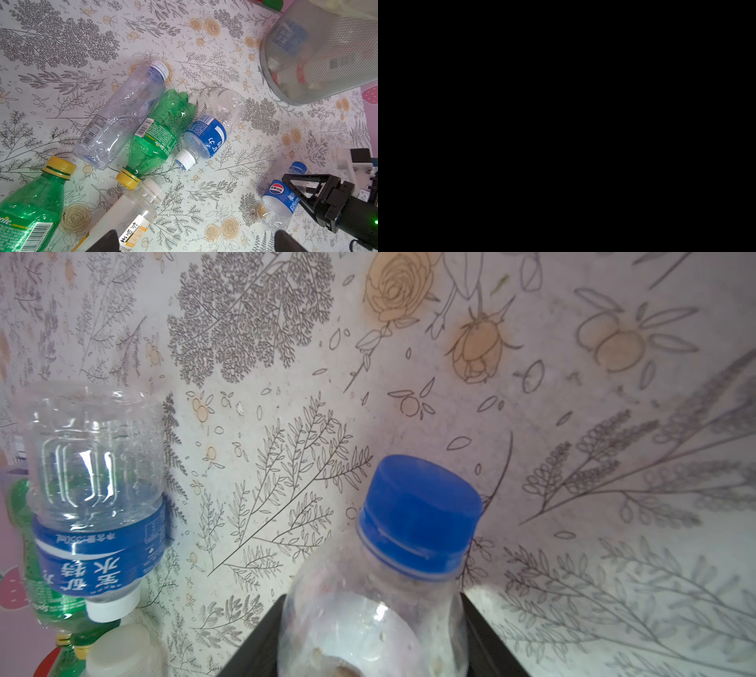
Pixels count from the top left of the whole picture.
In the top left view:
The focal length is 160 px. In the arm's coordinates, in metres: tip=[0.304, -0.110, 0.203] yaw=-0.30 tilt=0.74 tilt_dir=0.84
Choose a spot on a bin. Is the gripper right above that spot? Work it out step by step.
Bin: pixel (347, 47)
Going straight down, the gripper lands at: (158, 205)
Gap right in the picture ≈ 0.296 m
Gap up in the picture ≈ 0.248 m
Picture right, in the arm's axes = (cos(yaw), sin(yaw)) = (cos(-0.30), sin(-0.30)) = (0.955, -0.296)
Picture up, in the arm's axes = (-sin(yaw), cos(yaw)) = (0.296, 0.955)
Move = gap right × picture right + gap up × picture up = 0.296 × (0.955, -0.296) + 0.248 × (0.296, 0.955) = (0.356, 0.149) m
Goal = tip + move = (0.304, -0.110) + (0.356, 0.149) = (0.660, 0.039) m
Distance to move = √(0.356² + 0.149²) = 0.386 m
Lined up (within 0.02 m)? 0.386 ≥ 0.02, so no
